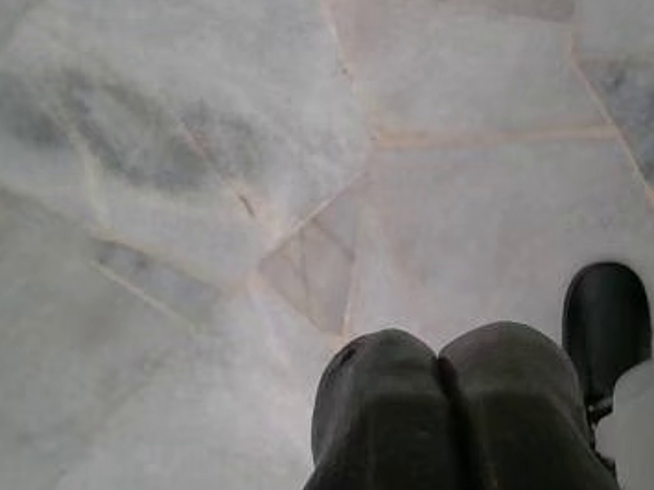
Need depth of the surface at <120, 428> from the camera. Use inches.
28.3 inches
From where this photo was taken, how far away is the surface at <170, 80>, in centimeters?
70.9 centimeters
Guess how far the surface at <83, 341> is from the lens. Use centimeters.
72.9 centimeters
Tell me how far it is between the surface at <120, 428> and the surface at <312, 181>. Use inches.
11.8 inches
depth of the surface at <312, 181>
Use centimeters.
67.4 centimeters
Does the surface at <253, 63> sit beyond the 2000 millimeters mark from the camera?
nope
